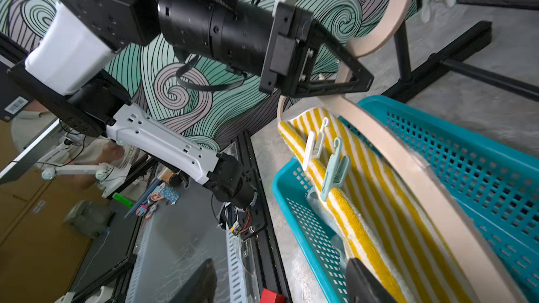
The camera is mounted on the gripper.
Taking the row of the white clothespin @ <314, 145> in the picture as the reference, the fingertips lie below it.
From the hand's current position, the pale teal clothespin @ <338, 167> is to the right.
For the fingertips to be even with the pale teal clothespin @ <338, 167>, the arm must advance 12.1 centimeters.
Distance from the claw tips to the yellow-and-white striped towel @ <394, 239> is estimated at 17.8 centimeters.
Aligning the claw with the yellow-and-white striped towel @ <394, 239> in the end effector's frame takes 12.5 centimeters to the right and 8.4 centimeters down.
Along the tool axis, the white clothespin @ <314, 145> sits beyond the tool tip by 17.3 centimeters.
